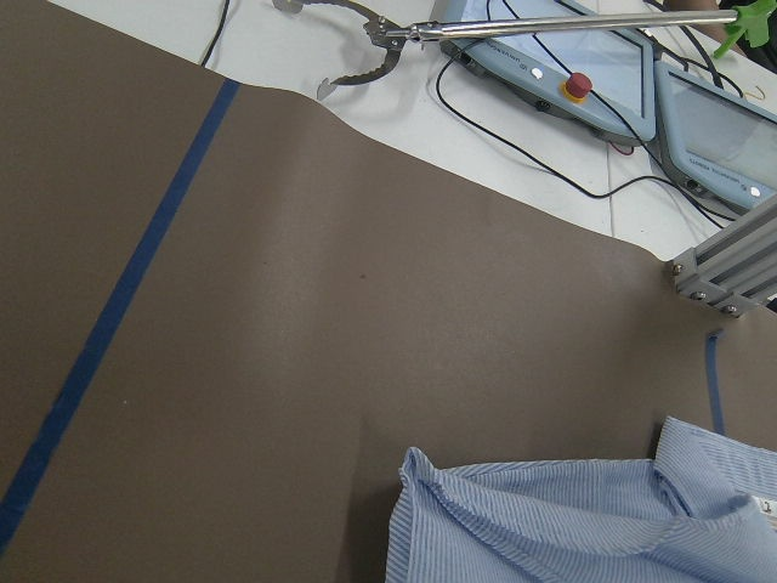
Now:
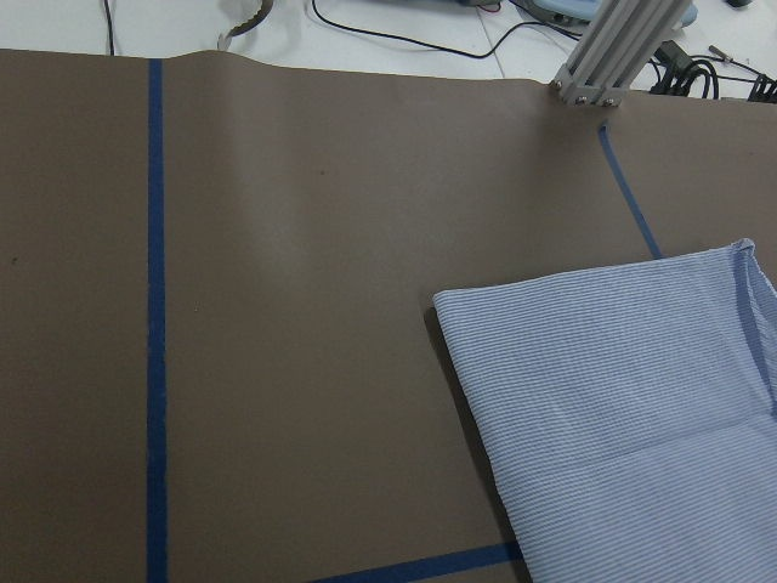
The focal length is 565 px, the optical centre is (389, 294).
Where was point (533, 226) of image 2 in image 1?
[592, 435]
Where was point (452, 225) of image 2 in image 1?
[492, 398]
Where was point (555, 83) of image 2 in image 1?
[674, 265]
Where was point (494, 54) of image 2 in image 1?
[610, 198]
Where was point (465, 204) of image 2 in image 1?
[518, 376]
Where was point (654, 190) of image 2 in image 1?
[754, 437]
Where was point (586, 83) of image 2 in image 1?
[712, 280]
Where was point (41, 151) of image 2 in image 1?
[49, 137]
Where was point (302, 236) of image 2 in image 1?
[304, 348]
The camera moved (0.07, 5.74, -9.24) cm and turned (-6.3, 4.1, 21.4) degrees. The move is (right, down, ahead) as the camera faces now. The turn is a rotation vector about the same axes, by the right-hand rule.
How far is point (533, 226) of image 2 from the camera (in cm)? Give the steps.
Same point in image 1: (592, 435)
Lens distortion: small
Without the rotation = (592, 435) rotated by (6.3, -4.1, -21.4) degrees = (570, 297)
Disparity in y = 297 - 226 = 71 px
Pixels from centre = 297 - 294 = 3 px
Depth = (focal length × move down - pixels from centre × move ahead) / disparity = (565 × 5.74 - 3 × (-9.24)) / 71 = (3243.1 - (-27.72)) / 71 = 3270.82 / 71 = 46.1 cm
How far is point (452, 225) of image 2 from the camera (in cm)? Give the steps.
Same point in image 1: (492, 398)
Lens distortion: small
Without the rotation = (492, 398) rotated by (6.3, -4.1, -21.4) degrees = (469, 299)
Disparity in y = 299 - 225 = 74 px
Pixels from centre = 299 - 294 = 5 px
Depth = (focal length × move down - pixels from centre × move ahead) / disparity = (565 × 5.74 - 5 × (-9.24)) / 74 = (3243.1 - (-46.2)) / 74 = 3289.3 / 74 = 44.5 cm
